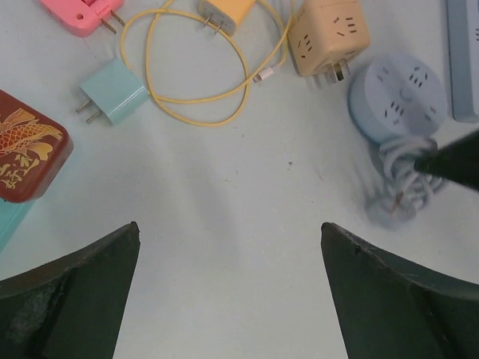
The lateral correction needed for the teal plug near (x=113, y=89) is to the left.
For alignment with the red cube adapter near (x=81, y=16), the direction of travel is left.
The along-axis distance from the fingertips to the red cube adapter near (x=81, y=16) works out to 8.6 in.
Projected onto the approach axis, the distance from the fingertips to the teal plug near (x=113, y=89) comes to 6.2 in.
